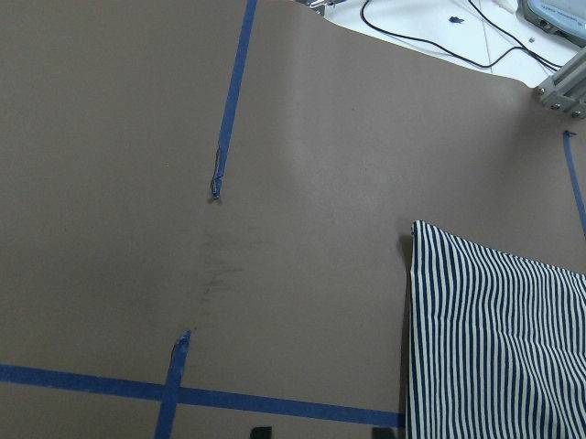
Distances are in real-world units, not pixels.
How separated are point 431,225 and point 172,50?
292 mm

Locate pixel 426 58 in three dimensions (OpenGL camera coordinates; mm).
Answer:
(157, 193, -503)

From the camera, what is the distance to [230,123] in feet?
1.261

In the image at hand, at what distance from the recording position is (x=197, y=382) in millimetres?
289

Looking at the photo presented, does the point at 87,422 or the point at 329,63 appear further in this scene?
the point at 329,63

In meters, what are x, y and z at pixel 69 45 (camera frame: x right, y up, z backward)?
(-0.196, 0.155, -0.371)

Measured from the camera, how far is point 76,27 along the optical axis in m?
0.380

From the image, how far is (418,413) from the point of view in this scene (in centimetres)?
32.0

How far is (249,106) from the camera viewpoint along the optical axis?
0.399 meters

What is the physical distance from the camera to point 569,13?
2.663 ft

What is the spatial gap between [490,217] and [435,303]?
4.94 inches

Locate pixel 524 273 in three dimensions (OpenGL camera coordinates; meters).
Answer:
(0.217, -0.048, -0.401)

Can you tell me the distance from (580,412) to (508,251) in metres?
0.148

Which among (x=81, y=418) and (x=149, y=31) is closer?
(x=81, y=418)

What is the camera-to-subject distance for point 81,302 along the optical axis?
28.9 centimetres

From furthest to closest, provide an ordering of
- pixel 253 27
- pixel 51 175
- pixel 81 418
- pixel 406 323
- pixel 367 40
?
pixel 367 40
pixel 253 27
pixel 406 323
pixel 51 175
pixel 81 418

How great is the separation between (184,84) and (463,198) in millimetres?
291

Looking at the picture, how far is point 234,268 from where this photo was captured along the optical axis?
330 millimetres

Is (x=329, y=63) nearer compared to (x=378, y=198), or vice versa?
(x=378, y=198)

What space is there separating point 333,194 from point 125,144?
0.181 metres

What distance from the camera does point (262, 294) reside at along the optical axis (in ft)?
1.075

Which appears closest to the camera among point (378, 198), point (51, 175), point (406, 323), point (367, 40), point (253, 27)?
point (51, 175)

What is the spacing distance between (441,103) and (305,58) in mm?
162
